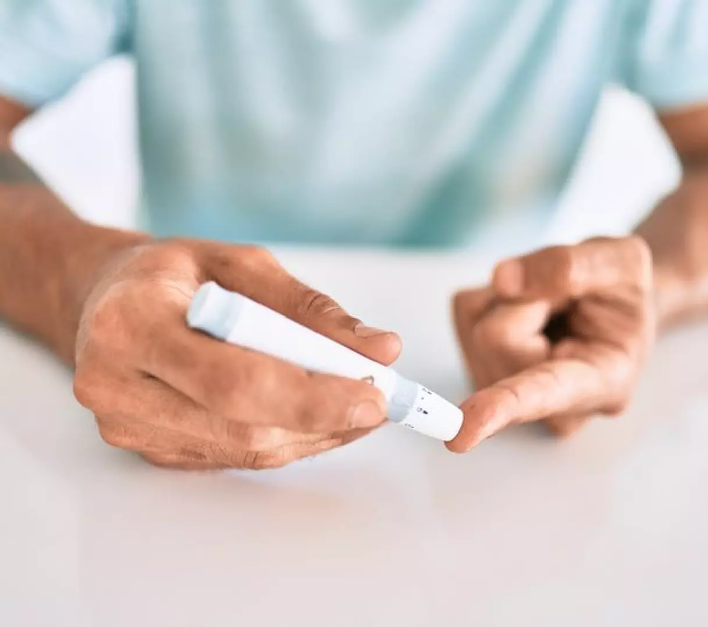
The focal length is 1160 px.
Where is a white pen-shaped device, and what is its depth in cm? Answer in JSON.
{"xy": [319, 357], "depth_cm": 39.5}
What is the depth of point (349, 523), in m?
0.45
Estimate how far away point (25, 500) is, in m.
0.45
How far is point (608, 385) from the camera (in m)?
0.51
